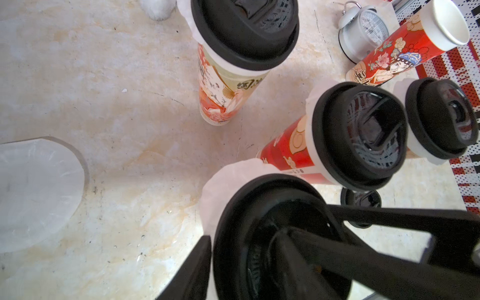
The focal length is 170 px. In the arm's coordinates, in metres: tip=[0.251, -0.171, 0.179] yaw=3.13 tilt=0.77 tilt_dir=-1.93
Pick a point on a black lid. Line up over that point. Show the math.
Black lid: pixel (249, 30)
Where the gripper would land: (242, 243)
Error right in the image ≈ 0.000 m
Error up in the image ≈ 0.123 m
Image right, in the arm's axes = (cos(yaw), sin(yaw)) = (cos(3.13), sin(3.13)) = (-1.000, 0.012)
Image up, in the arm's axes = (-sin(yaw), cos(yaw)) = (-0.012, -1.000)
Move = error right × image right + error up × image up = 0.000 × (-1.000, 0.012) + 0.123 × (-0.012, -1.000) = (-0.001, -0.123) m
Target = tip + move = (0.251, -0.171) + (-0.001, -0.123) = (0.250, -0.294) m
Distance to move = √((-0.001)² + (-0.123)²) = 0.123 m
Lined up to begin with (within 0.02 m)? 0.123 ≥ 0.02, so no
